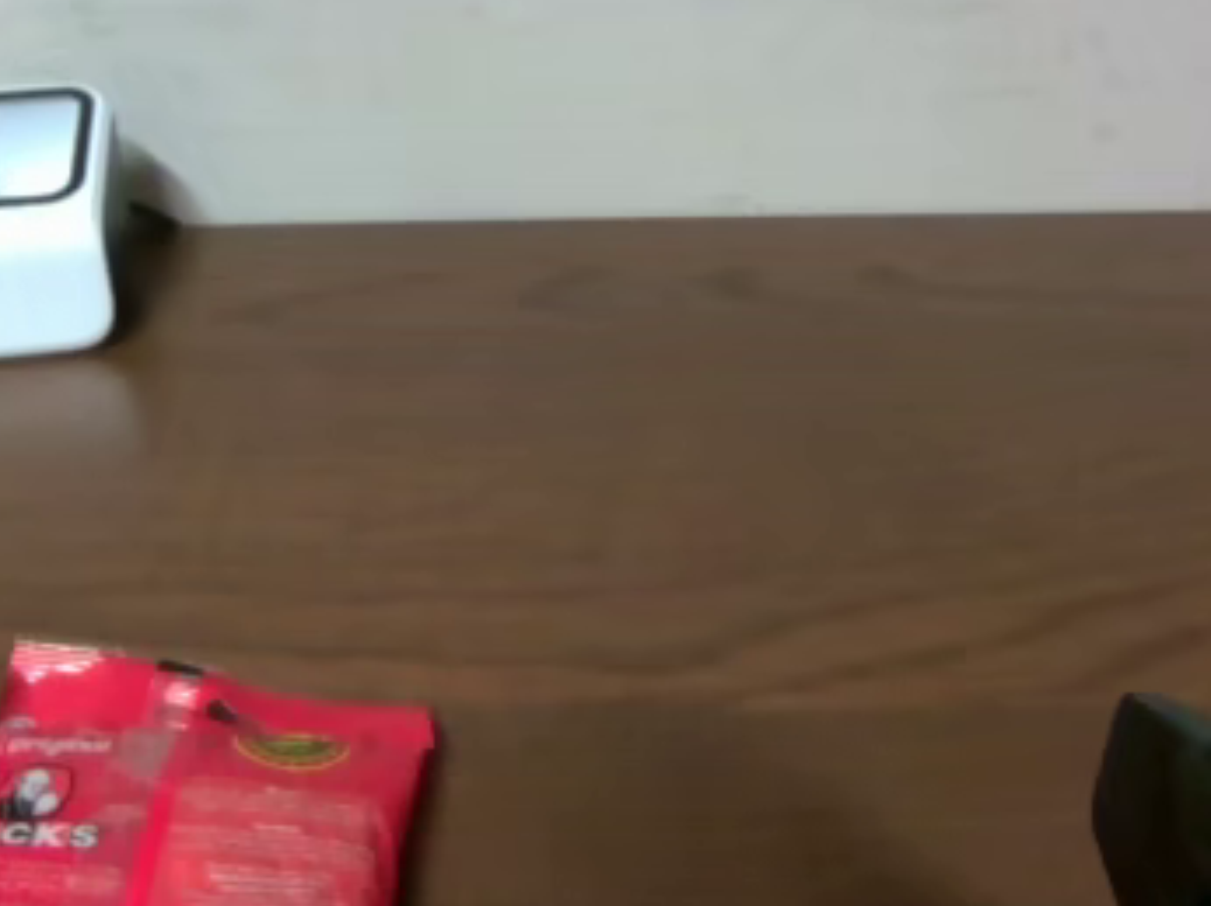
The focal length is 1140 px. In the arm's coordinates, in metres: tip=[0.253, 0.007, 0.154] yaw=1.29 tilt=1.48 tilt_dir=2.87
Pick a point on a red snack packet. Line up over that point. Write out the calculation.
Red snack packet: pixel (180, 865)
Spot straight below the gripper: below the image
Error right in the image ≈ -0.075 m
Error up in the image ≈ 0.091 m
Image right, in the arm's axes = (cos(yaw), sin(yaw)) = (cos(1.29), sin(1.29)) = (0.277, 0.961)
Image up, in the arm's axes = (-sin(yaw), cos(yaw)) = (-0.961, 0.277)
Move = error right × image right + error up × image up = -0.075 × (0.277, 0.961) + 0.091 × (-0.961, 0.277) = (-0.108, -0.047) m
Target = tip + move = (0.253, 0.007) + (-0.108, -0.047) = (0.145, -0.040) m
Distance to move = √((-0.108)² + (-0.047)²) = 0.118 m
Lined up before the move (within 0.02 m)? 0.118 ≥ 0.02, so no
